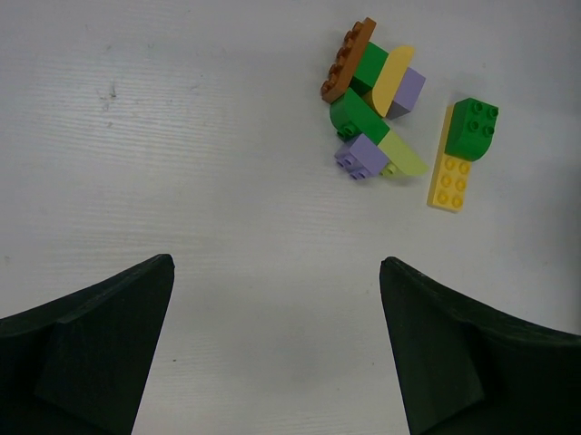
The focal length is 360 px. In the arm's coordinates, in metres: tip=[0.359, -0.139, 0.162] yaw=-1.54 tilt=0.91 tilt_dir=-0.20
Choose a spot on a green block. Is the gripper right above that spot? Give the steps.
Green block: pixel (470, 133)
Going straight down, the gripper lands at: (232, 242)
Gap right in the picture ≈ 0.200 m
Gap up in the picture ≈ 0.093 m
Picture right, in the arm's axes = (cos(yaw), sin(yaw)) = (cos(-1.54), sin(-1.54)) = (0.031, -1.000)
Picture up, in the arm's axes = (-sin(yaw), cos(yaw)) = (1.000, 0.031)
Move = gap right × picture right + gap up × picture up = 0.200 × (0.031, -1.000) + 0.093 × (1.000, 0.031) = (0.099, -0.197) m
New position = tip + move = (0.359, -0.139) + (0.099, -0.197) = (0.458, -0.336) m
Distance to move = √(0.099² + (-0.197)²) = 0.220 m
Lined up (within 0.02 m)? 0.220 ≥ 0.02, so no
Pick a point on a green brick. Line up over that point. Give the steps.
Green brick: pixel (374, 58)
Going straight down, the gripper lands at: (232, 242)
Gap right in the picture ≈ 0.106 m
Gap up in the picture ≈ 0.145 m
Picture right, in the arm's axes = (cos(yaw), sin(yaw)) = (cos(-1.54), sin(-1.54)) = (0.031, -1.000)
Picture up, in the arm's axes = (-sin(yaw), cos(yaw)) = (1.000, 0.031)
Move = gap right × picture right + gap up × picture up = 0.106 × (0.031, -1.000) + 0.145 × (1.000, 0.031) = (0.148, -0.102) m
New position = tip + move = (0.359, -0.139) + (0.148, -0.102) = (0.507, -0.241) m
Distance to move = √(0.148² + (-0.102)²) = 0.180 m
Lined up before the move (within 0.02 m)? 0.180 ≥ 0.02, so no
